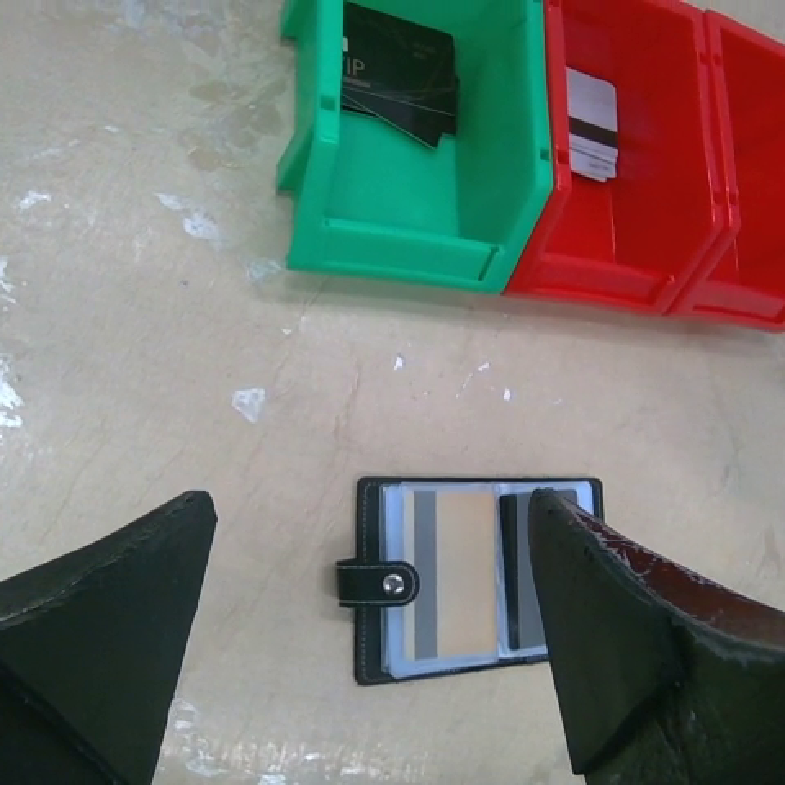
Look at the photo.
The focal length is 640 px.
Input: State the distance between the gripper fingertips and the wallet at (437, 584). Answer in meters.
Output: approx. 0.20 m
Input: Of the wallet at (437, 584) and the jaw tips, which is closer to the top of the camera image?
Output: the jaw tips
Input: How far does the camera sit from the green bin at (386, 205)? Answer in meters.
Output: approx. 0.36 m
